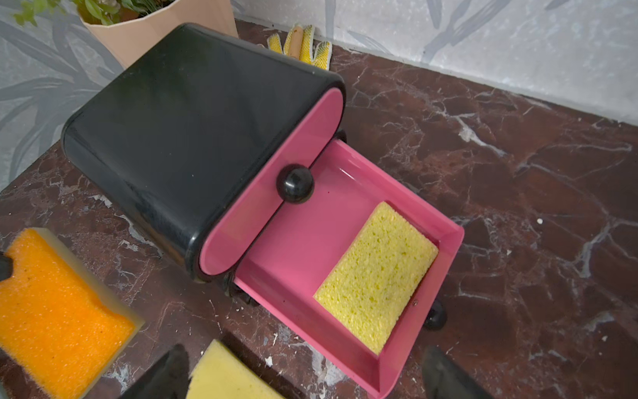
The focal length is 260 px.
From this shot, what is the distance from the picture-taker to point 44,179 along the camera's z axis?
1.475 feet

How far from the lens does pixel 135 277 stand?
1.125 ft

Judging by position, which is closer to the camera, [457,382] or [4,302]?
[457,382]

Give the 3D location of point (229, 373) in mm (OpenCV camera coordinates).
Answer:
(-95, 171, 264)

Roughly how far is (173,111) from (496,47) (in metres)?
0.47

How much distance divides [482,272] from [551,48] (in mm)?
321

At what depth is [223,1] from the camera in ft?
1.19

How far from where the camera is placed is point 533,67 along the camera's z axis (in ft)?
1.38

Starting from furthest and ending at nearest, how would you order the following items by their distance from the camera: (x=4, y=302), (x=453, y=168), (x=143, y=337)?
(x=453, y=168), (x=143, y=337), (x=4, y=302)

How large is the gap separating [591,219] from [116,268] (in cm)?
61.3

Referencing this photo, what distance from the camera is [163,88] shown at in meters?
0.23

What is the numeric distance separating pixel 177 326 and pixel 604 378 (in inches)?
17.54

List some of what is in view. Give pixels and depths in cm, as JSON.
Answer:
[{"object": "pink drawer", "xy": [302, 231], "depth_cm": 27.8}, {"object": "yellow sponge", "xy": [377, 275], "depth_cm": 26.4}]

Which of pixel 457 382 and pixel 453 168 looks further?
pixel 453 168

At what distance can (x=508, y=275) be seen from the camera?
0.31m

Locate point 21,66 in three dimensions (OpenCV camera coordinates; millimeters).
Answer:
(-562, -234, 461)

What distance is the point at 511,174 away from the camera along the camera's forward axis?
0.36 m

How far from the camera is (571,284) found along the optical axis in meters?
0.29
